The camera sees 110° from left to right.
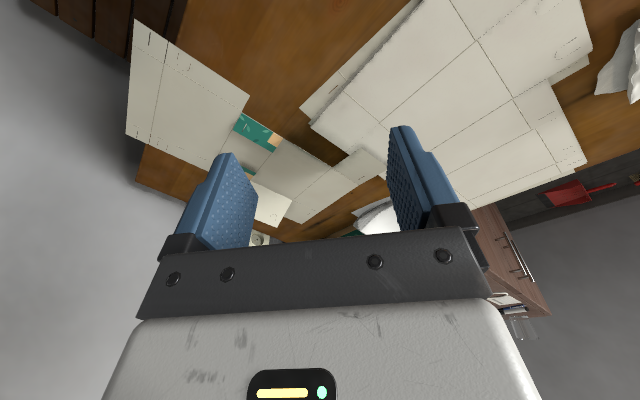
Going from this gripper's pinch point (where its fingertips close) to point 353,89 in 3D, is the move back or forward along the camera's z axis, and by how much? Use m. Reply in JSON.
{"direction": "forward", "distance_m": 0.169}

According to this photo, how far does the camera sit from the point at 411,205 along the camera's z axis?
9.0 cm

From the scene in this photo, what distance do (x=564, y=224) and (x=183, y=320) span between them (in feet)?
7.687

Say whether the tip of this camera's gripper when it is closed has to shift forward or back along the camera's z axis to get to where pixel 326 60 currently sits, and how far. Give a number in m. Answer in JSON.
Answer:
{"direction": "forward", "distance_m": 0.148}

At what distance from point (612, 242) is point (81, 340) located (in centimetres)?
243.4

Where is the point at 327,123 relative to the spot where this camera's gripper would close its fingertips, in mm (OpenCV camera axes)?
(14, -97, 213)

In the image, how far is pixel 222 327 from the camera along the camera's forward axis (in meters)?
0.057

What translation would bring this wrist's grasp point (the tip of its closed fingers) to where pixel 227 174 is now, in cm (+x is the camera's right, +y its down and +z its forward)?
(-4.3, 0.7, -1.9)

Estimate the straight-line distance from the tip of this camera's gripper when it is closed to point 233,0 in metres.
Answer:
0.236

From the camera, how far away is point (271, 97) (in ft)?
1.052

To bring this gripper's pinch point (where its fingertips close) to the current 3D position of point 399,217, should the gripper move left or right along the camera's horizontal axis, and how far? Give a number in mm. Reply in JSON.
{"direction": "right", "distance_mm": 43}

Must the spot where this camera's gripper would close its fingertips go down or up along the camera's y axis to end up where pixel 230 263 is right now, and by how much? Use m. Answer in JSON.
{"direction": "down", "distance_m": 0.039}

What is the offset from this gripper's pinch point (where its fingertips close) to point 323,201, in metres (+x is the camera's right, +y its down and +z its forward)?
(0.011, 0.023, 0.379)

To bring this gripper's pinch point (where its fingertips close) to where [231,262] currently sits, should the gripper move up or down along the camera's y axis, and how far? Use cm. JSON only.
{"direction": "down", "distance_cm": 3.8}

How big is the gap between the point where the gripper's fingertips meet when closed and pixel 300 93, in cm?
22.6

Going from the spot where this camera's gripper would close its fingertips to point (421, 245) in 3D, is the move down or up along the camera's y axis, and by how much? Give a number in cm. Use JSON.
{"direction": "down", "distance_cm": 3.2}

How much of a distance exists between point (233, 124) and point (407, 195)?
340 millimetres

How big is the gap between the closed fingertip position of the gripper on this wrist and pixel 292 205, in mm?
404

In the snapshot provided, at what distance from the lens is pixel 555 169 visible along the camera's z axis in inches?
15.35

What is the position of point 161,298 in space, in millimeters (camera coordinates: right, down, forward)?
(-46, 29, 66)
